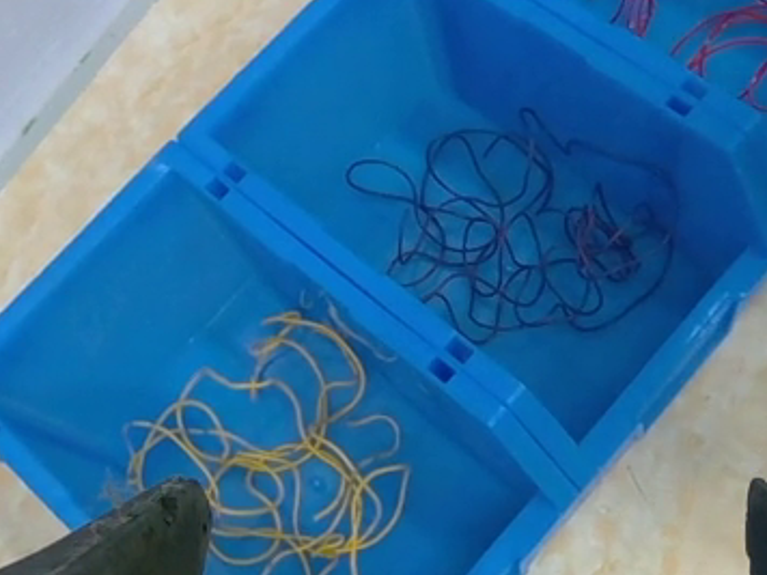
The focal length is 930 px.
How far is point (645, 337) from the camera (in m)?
0.48
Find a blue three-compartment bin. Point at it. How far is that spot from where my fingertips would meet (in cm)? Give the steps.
Where the fingertips would meet: pixel (471, 502), depth ≈ 14.9 cm
Blue three-compartment bin: pixel (440, 46), depth ≈ 49.5 cm
Forward = object depth - fingertip depth = 49.5 - 14.9 = 34.6 cm
Right of the fingertips ≈ -1.7 cm
Down from the fingertips ≈ -19.8 cm
Total distance = √(forward² + right² + down²) = √(34.6² + (-1.7)² + (-19.8)²) = 39.9 cm
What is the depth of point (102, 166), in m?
0.56
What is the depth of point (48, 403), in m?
0.44
